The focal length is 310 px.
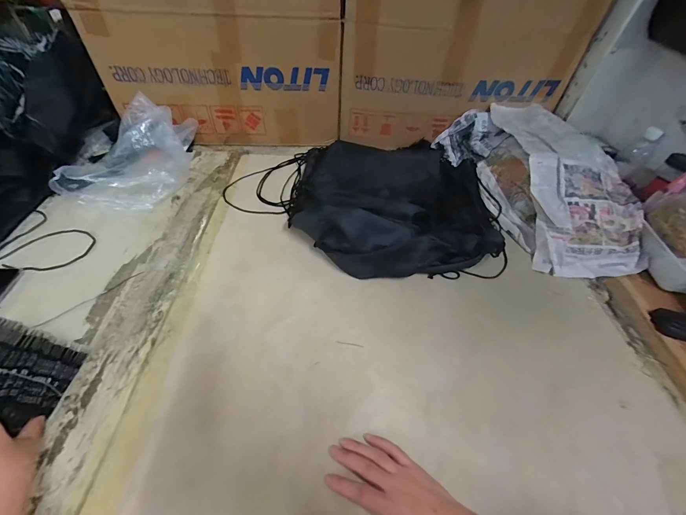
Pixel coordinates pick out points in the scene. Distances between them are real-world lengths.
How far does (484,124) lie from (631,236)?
40.0 centimetres

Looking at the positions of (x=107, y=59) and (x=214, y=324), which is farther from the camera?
(x=107, y=59)

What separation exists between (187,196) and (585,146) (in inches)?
33.87

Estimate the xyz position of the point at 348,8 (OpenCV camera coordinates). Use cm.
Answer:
(1.2, -54.2, 67.2)

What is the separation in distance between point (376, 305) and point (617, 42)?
76.0 cm

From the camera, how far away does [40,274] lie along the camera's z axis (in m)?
0.541

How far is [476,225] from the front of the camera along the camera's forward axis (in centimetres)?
60.9

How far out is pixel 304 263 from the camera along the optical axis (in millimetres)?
600

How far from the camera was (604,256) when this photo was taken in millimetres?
592

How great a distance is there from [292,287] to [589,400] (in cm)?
48.9

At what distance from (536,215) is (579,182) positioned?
3.63 inches

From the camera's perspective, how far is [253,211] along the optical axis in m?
0.697

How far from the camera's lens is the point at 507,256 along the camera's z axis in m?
0.629

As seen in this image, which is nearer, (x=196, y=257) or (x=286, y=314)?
(x=286, y=314)

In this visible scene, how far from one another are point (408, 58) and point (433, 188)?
309mm

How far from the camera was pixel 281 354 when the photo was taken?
472mm

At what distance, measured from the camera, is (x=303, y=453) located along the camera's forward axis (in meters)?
0.389

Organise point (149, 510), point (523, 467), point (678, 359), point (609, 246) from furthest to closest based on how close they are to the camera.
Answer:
point (609, 246) > point (678, 359) > point (523, 467) > point (149, 510)

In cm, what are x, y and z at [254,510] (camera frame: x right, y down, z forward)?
(-9.9, 28.5, 34.7)

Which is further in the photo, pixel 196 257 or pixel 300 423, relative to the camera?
pixel 196 257

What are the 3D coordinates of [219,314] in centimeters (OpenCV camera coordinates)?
(-20.4, 9.4, 51.0)

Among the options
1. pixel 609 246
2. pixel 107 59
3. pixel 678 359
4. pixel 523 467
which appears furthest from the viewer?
pixel 107 59

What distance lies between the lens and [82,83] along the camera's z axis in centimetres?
80.2
